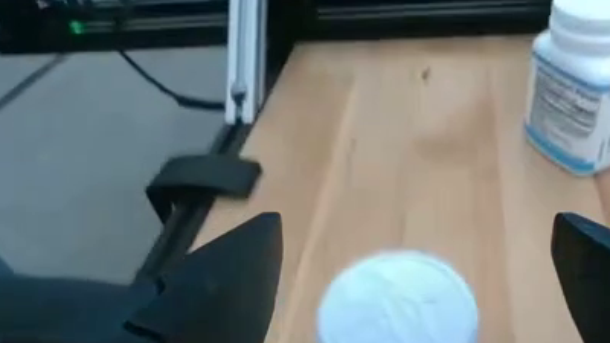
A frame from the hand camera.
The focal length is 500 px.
Prompt: Image question: is the white-capped medicine bottle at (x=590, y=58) up or down from the white cap at (x=398, y=310)? Return JSON.
Response: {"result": "up"}

Prompt: What's the horizontal direction, as seen in this image, that the white-capped medicine bottle should be moved to line up with the gripper? Return JSON.
Response: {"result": "left"}

Prompt: What is the depth of the white-capped medicine bottle relative to the white cap at (x=398, y=310), as seen from the camera: closer or farther? Return JSON.
Response: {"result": "farther"}

